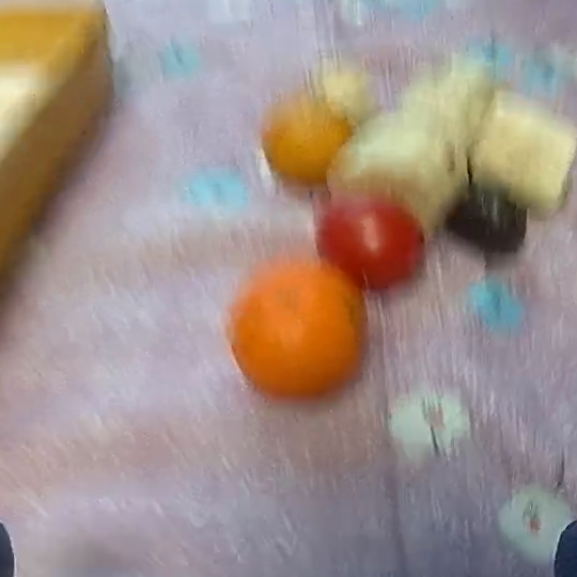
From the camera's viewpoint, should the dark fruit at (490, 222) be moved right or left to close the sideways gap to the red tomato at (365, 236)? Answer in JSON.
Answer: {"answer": "left"}
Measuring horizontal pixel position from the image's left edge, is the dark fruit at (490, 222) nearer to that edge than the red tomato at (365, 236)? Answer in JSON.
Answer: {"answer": "no"}
